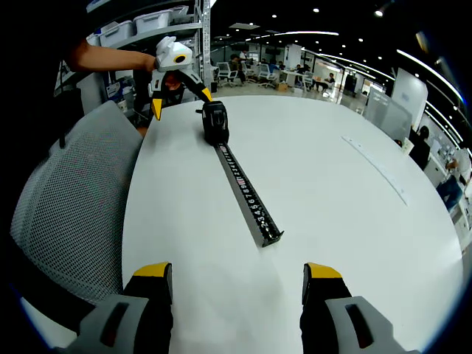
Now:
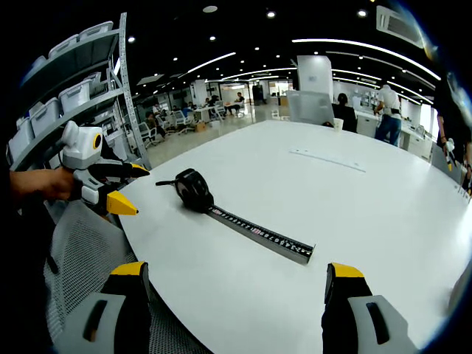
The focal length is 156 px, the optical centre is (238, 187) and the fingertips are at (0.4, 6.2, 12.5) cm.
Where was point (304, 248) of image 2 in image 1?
[270, 228]
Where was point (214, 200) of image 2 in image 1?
[229, 139]
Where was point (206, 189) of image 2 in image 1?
[224, 124]
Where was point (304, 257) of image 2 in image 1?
[262, 238]
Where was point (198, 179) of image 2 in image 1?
[218, 110]
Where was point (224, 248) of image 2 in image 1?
[205, 184]
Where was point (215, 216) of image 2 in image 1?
[219, 152]
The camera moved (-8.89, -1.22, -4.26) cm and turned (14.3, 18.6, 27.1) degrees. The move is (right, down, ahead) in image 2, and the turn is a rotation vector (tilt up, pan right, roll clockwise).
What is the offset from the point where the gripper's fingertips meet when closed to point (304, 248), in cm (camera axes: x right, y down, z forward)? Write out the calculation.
In image 1: (270, 228)
Lens distortion: too large to triangulate
Estimated depth ≈ 21.0 cm
Right of the camera ≈ 9.9 cm
Down from the camera ≈ 9.4 cm
From the fingertips = (right, down, depth) - fingertips = (9.9, 9.4, 21.0) - (0.4, 6.2, 12.5) = (9.5, 3.2, 8.5) cm
If I closed now, would that point be between the fingertips? no
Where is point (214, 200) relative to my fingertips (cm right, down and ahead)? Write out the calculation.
In image 1: (229, 139)
Lens distortion: small
Corrected for the turn = (229, 139) rotated by (-14.3, -18.6, -27.1) degrees = (165, 198)
Parallax in x = 165 - 214 = -49 px
Pixels from centre = 165 - 238 = -73 px
Depth = (focal length * move right - pixels from centre * move ahead) / parallax = (156 * (-8.89) - (-73) * (-4.26)) / (-49) = (-1386.84 - 310.98) / (-49) = -1697.82 / (-49) = 34.6 cm
Right of the camera ≈ -5.5 cm
Down from the camera ≈ 2.9 cm
From the fingertips = (right, down, depth) - fingertips = (-5.5, 2.9, 34.6) - (0.4, 6.2, 12.5) = (-5.9, -3.3, 22.1) cm
If I closed now, would that point be between the fingertips? no
